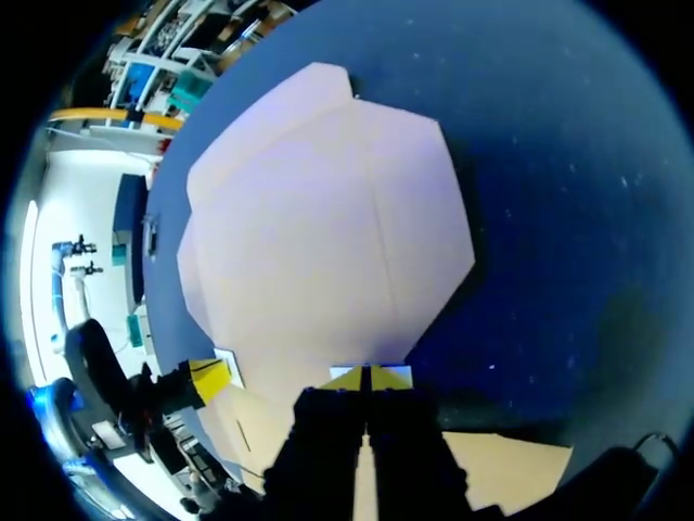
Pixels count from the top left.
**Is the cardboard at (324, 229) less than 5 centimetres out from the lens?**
No

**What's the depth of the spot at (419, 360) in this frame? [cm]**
Around 9.3 centimetres

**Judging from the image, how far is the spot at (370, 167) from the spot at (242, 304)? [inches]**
Around 4.9 inches

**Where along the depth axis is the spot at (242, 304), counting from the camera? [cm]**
Around 14.6 centimetres

